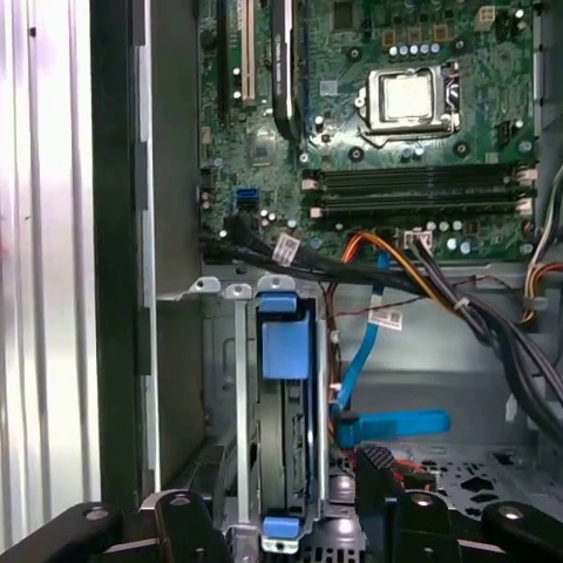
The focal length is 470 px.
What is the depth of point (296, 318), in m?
0.221
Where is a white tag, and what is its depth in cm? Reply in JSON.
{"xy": [286, 245], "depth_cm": 28.4}
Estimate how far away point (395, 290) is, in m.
0.306
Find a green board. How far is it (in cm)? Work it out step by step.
Pixel: (245, 153)
Opposite edges: (201, 130), (534, 130)
Apparent size = 534 - 201 = 333 px
True size ≈ 24.4 cm
Distance from the camera = focal length * true size / apparent size = 470 * 24.4 / 333 = 34.4 cm
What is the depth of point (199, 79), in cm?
36.5
